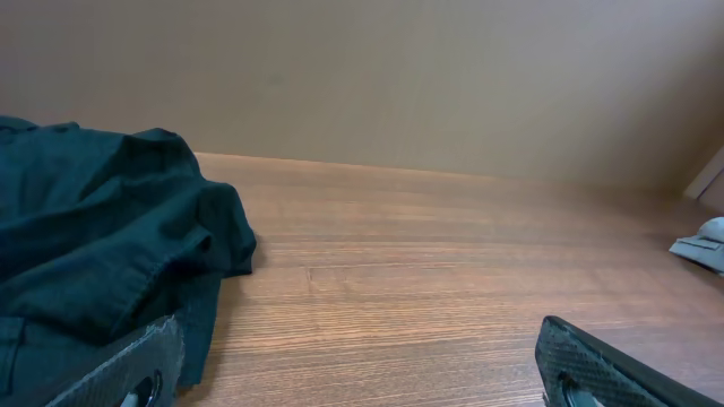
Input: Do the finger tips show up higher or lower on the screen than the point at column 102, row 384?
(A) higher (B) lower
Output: A
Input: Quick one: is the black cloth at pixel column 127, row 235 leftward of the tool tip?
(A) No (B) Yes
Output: B
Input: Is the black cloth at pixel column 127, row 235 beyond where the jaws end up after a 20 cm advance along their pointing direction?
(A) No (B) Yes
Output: A
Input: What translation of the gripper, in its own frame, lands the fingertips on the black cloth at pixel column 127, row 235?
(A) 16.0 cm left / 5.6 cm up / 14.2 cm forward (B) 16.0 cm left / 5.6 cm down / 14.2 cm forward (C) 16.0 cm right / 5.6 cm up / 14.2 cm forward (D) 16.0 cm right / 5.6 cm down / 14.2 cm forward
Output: B
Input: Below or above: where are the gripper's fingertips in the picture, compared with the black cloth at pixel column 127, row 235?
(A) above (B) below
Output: B
